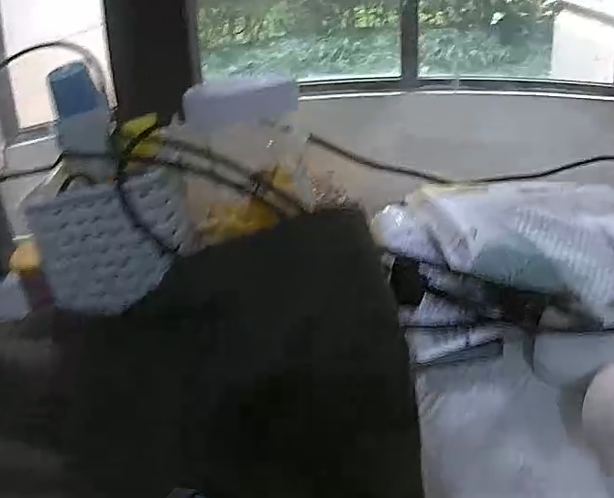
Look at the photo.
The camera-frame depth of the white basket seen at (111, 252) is 303 millimeters.
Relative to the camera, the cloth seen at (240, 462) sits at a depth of 238 millimeters.
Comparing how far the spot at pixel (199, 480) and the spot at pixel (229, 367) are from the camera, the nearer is the spot at pixel (199, 480).
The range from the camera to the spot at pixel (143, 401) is 281 millimeters.
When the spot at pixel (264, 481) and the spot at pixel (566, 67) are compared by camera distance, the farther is the spot at pixel (566, 67).
